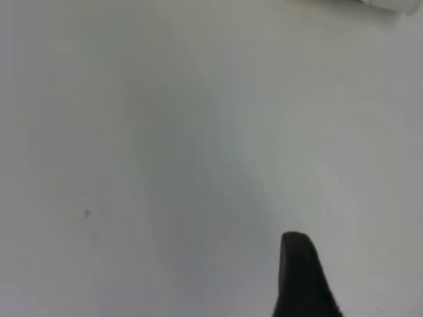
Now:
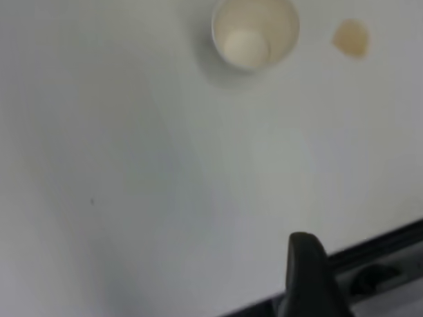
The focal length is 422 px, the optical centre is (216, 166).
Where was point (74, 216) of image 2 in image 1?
[63, 253]
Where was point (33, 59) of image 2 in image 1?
[20, 39]
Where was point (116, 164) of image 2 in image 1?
[123, 181]
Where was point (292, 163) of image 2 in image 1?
[375, 183]
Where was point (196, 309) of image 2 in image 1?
out of view
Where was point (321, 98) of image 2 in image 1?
[416, 90]
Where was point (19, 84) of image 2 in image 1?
[0, 72]
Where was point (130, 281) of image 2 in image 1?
out of view
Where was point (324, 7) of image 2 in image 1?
out of view
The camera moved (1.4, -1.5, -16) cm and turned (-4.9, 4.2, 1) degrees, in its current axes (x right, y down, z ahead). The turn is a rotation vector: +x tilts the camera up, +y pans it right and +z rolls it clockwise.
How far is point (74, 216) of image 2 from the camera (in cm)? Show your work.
Same point in image 1: (63, 253)
Lens distortion: small
With the camera's turn undone = (63, 253) rotated by (4.9, -4.2, -1) degrees = (31, 221)
Parallax in x = 31 - 74 = -43 px
Pixels from centre = 31 - 216 = -185 px
Depth = (focal length × move right - pixels from centre × move ahead) / parallax = (422 × 1.4 - (-185) × (-16)) / (-43) = (590.8 - 2960) / (-43) = -2369.2 / (-43) = 55.1 cm
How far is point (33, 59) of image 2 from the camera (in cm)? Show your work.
Same point in image 1: (20, 39)
Lens distortion: small
With the camera's turn undone = (20, 39) rotated by (4.9, -4.2, -1) degrees = (-29, -3)
Parallax in x = -29 - 33 = -62 px
Pixels from centre = -29 - 216 = -245 px
Depth = (focal length × move right - pixels from centre × move ahead) / parallax = (422 × 1.4 - (-245) × (-16)) / (-62) = (590.8 - 3920) / (-62) = -3329.2 / (-62) = 53.7 cm
